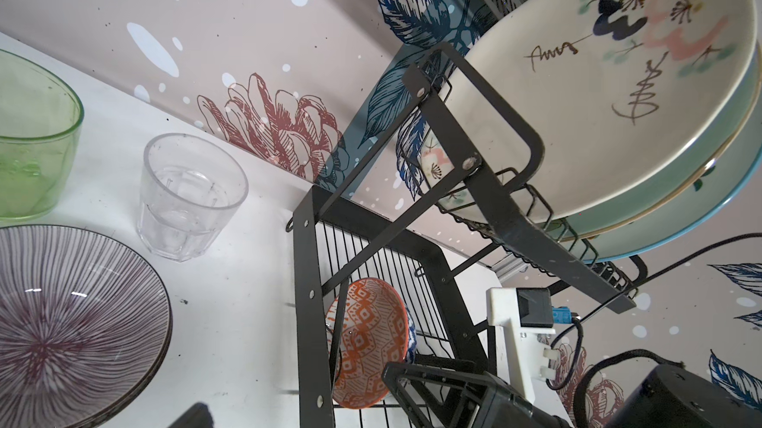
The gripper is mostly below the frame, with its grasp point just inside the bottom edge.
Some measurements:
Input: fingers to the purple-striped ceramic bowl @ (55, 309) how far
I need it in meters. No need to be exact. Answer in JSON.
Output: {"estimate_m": 0.22}
